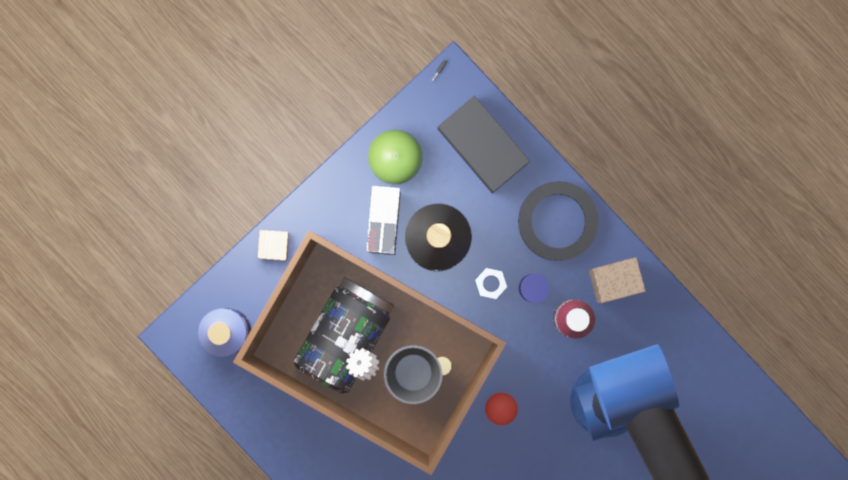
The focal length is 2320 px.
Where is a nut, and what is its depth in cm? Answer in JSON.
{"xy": [498, 290], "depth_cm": 325.8}
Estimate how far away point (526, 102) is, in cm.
389.3
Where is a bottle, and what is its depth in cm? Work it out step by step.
Pixel: (438, 237)
Edge pixels: (414, 260), (461, 213)
Size in pixels = sqrt((461 - 414)^2 + (260 - 213)^2) = 66 px
Real size ≈ 8.8 cm
Distance = focal length * real size / size in pixels = 2320 * 8.8 / 66 = 309.3 cm
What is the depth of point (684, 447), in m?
2.640
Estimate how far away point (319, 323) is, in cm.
320.7
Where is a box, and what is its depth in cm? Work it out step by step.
Pixel: (616, 280)
Edge pixels: (593, 286), (640, 274)
Size in pixels = sqrt((640 - 593)^2 + (286 - 274)^2) = 49 px
Real size ≈ 6.6 cm
Distance = focal length * real size / size in pixels = 2320 * 6.6 / 49 = 312.5 cm
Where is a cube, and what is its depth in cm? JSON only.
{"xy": [273, 245], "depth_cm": 324.1}
